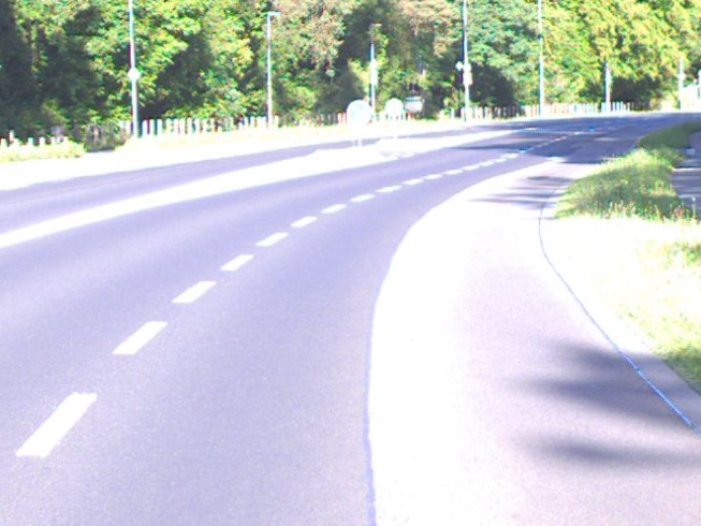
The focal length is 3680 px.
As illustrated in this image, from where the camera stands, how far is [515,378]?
66.5ft

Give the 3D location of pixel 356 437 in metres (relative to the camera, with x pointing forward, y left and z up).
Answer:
(16.89, -0.03, -0.79)

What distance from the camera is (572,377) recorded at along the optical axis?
67.9ft

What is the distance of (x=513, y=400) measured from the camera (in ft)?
62.8

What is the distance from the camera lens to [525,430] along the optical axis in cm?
1729

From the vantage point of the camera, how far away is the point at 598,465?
15685mm

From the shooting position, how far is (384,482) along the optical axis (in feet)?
48.7

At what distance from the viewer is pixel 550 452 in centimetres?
1629

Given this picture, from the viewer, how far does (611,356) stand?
22321mm

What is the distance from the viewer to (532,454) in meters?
16.0
